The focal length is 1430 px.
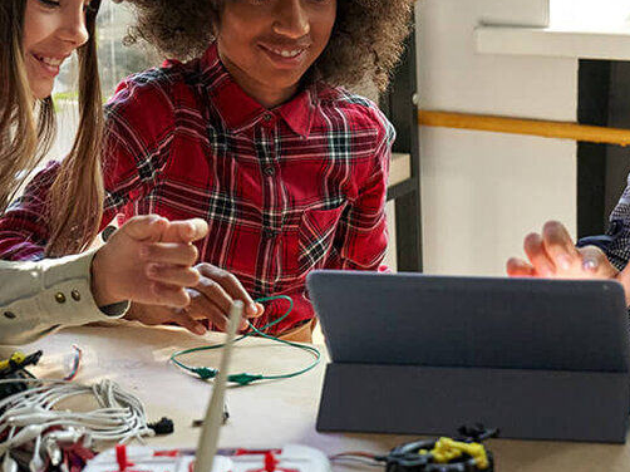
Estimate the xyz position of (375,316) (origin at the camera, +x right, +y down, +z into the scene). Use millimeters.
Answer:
(47, 62, 1095)

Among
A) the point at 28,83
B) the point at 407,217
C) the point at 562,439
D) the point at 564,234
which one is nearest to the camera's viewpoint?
the point at 562,439

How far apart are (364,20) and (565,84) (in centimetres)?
59

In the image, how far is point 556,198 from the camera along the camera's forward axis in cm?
241

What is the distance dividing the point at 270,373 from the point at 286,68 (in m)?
0.61

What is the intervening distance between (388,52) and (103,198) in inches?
20.0

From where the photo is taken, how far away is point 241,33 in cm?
174

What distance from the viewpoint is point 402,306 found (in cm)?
108

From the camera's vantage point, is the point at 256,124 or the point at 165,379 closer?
the point at 165,379

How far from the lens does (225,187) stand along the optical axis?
179cm

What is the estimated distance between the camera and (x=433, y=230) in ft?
8.41

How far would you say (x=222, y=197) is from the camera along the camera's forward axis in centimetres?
179

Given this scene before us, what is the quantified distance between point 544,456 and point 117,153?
87 centimetres

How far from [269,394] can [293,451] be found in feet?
0.77

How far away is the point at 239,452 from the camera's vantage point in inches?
37.6

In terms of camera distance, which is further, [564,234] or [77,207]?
[77,207]

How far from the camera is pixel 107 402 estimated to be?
115 centimetres

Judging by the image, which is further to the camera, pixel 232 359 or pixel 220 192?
pixel 220 192

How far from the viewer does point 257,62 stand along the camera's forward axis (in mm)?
1750

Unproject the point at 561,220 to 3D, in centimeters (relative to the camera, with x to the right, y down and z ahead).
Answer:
(41, -3, 239)

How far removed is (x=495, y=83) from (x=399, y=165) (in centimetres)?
22

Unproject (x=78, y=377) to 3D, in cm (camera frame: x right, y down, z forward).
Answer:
(-20, 12, 125)

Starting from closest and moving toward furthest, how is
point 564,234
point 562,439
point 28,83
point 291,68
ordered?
point 562,439 → point 564,234 → point 28,83 → point 291,68
